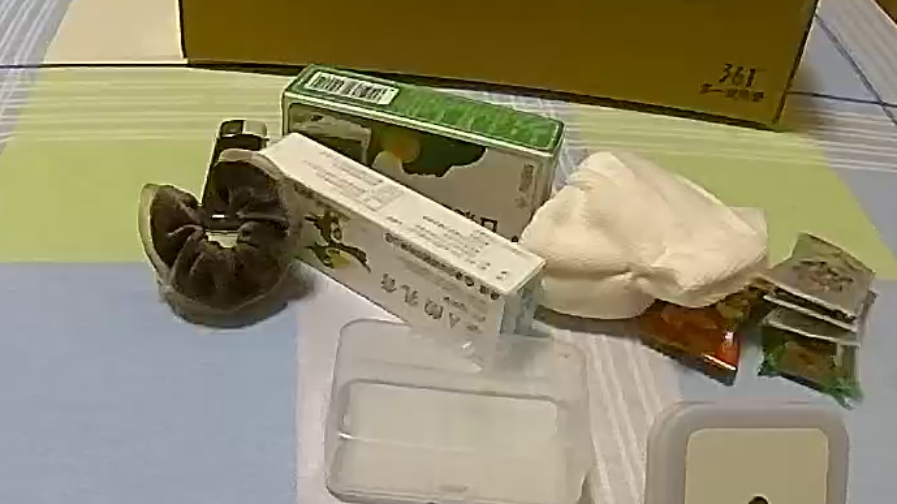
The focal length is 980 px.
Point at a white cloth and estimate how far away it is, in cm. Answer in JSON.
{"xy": [625, 236], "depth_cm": 36.5}
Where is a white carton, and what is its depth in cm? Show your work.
Position in the image: (379, 236)
Edges: (290, 193), (531, 319)
Size in the image = √((531 - 290)² + (319 - 193)²) = 272 px
Physical size ≈ 10.9 cm
Depth = focal length · physical size / size in the image = 980 · 10.9 / 272 = 39.3 cm
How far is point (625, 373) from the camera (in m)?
0.377
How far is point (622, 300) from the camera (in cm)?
37.6
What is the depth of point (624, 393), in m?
0.369
